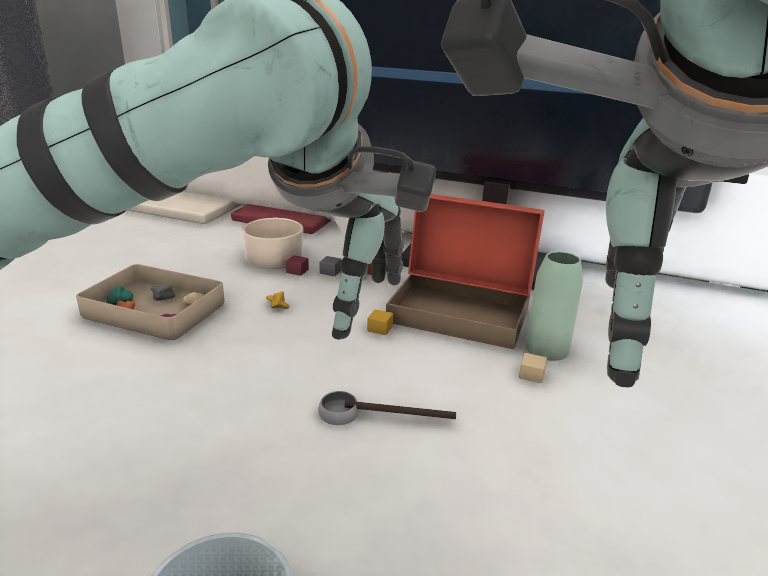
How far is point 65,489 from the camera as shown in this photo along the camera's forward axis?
549 millimetres

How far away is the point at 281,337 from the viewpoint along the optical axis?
0.798 meters

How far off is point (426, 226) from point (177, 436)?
468 mm

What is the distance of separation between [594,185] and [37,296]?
84.5 cm

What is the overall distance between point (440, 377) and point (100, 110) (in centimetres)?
51.5

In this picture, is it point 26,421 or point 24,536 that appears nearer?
point 24,536

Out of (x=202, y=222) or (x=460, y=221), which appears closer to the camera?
(x=460, y=221)

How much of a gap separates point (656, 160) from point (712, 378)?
0.623 m

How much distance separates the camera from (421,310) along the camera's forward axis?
81.5 cm

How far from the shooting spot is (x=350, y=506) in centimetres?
54.1

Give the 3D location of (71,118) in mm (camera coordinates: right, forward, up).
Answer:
(-157, 303, 85)

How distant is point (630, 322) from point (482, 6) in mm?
143

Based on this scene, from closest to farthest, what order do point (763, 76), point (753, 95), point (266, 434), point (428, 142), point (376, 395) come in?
1. point (753, 95)
2. point (763, 76)
3. point (266, 434)
4. point (376, 395)
5. point (428, 142)

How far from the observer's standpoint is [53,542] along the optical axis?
497 mm

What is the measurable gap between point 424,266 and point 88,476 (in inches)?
21.12

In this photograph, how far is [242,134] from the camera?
305 millimetres

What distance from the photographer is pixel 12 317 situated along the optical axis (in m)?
0.823

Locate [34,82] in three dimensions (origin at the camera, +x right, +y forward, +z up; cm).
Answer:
(-85.6, 147.8, 50.4)

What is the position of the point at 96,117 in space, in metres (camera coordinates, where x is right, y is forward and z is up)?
(-0.142, 0.298, 0.084)

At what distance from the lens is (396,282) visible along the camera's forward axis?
20.15 inches

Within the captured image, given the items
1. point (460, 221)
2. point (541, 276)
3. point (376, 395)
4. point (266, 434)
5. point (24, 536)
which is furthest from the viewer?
point (460, 221)

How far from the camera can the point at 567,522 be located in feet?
1.747

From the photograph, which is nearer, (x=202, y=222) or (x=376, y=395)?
(x=376, y=395)
